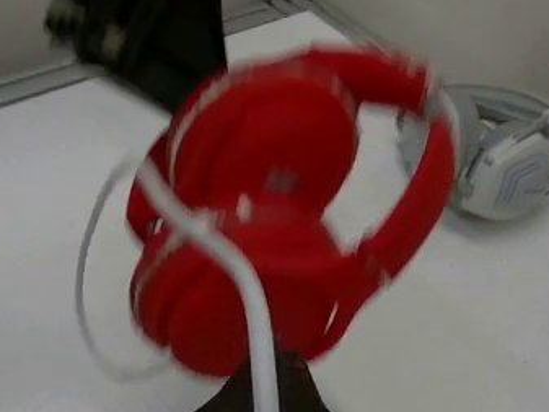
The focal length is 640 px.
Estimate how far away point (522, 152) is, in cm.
58.2
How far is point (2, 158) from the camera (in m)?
0.593
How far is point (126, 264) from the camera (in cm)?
53.9
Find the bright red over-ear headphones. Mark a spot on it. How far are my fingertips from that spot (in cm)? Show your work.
Where the fingertips would meet: pixel (276, 362), depth ≈ 14.9 cm
Bright red over-ear headphones: pixel (256, 153), depth ≈ 27.8 cm
Forward = object depth − fingertip depth = 27.8 − 14.9 = 12.9 cm
Right of the fingertips ≈ -1.4 cm
Down from the fingertips ≈ -7.4 cm
Straight-line distance = √(forward² + right² + down²) = √(12.9² + (-1.4)² + (-7.4)²) = 14.9 cm
